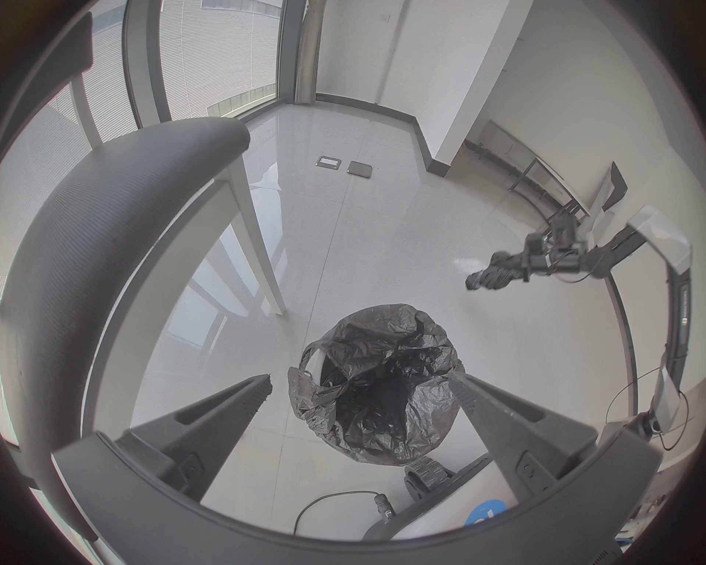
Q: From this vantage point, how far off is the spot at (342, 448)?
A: 190 mm.
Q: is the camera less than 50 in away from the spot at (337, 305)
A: Yes.
